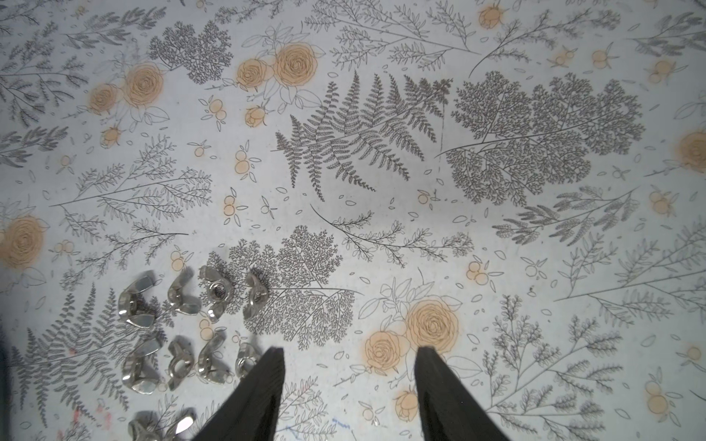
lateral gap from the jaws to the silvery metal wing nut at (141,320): 7 inches to the left
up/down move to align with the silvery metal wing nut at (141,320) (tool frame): 3 inches down
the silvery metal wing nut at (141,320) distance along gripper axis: 3 inches
